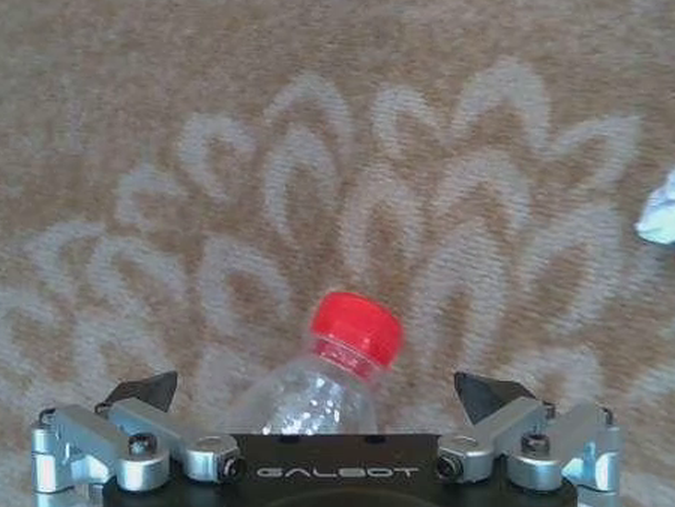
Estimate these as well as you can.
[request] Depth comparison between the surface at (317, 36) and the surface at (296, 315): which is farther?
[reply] the surface at (317, 36)
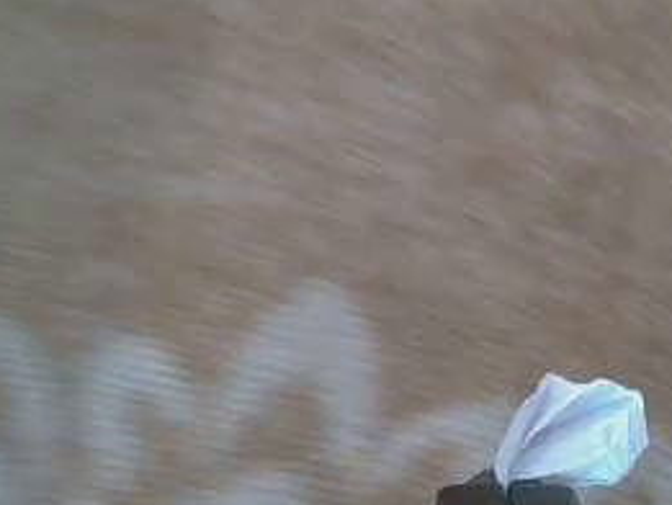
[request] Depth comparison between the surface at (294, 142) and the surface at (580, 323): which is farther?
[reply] the surface at (294, 142)
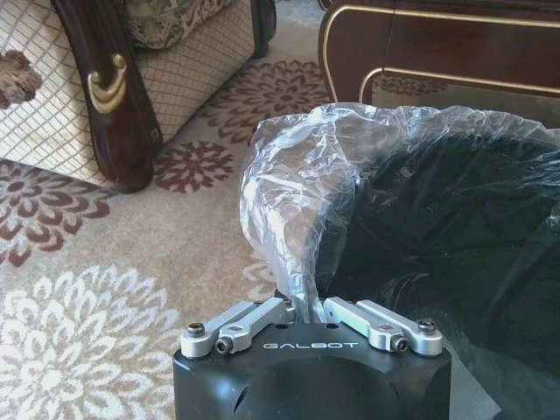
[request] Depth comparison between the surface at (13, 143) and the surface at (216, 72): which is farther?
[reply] the surface at (216, 72)
